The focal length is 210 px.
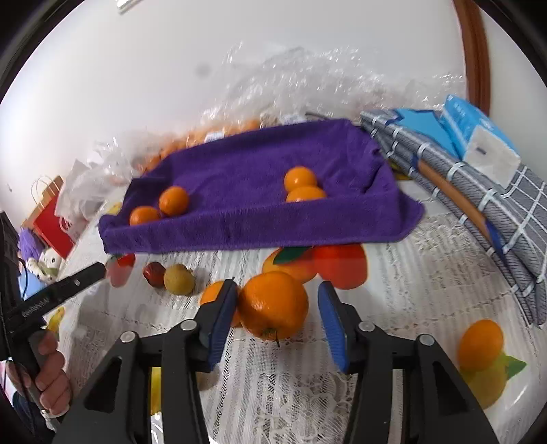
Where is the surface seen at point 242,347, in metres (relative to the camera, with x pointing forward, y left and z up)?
(0.126, 0.024, -0.077)

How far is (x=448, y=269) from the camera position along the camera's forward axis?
124mm

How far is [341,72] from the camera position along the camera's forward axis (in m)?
0.317

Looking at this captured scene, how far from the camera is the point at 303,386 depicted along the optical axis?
0.326 ft

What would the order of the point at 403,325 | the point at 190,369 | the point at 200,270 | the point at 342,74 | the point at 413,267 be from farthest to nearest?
the point at 342,74 > the point at 200,270 > the point at 413,267 > the point at 403,325 > the point at 190,369

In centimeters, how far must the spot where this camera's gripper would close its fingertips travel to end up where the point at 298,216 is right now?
6.0

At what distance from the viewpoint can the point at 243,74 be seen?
0.353 m

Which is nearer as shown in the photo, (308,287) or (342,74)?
(308,287)

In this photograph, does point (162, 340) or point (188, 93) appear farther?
point (188, 93)

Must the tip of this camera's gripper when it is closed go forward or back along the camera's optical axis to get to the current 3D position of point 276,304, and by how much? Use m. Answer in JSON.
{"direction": "back", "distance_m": 0.029}

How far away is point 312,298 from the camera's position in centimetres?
14.3

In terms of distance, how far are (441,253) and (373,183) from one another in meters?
0.092

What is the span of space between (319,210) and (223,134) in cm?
29.4

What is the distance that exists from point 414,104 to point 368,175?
12.17 inches

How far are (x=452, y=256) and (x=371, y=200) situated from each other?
8.9cm

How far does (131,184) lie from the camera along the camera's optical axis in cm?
25.9

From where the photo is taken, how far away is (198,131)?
16.08 inches

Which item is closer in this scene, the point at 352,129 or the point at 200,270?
the point at 200,270

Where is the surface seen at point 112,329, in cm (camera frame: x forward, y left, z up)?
(14.6, 16.7, -9.8)

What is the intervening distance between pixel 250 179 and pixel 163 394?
25.3 cm

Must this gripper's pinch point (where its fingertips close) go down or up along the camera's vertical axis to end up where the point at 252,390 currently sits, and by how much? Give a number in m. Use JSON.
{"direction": "down", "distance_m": 0.061}

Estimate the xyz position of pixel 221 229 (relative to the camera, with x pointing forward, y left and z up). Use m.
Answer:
(0.177, 0.049, 0.003)

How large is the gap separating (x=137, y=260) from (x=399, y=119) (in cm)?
38.5

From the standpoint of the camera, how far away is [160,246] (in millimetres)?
199

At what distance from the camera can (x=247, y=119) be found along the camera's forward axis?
368 millimetres

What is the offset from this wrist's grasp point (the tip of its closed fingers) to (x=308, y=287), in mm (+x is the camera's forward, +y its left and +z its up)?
(20, -22, -4)

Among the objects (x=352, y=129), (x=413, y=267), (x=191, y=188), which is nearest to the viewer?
(x=413, y=267)
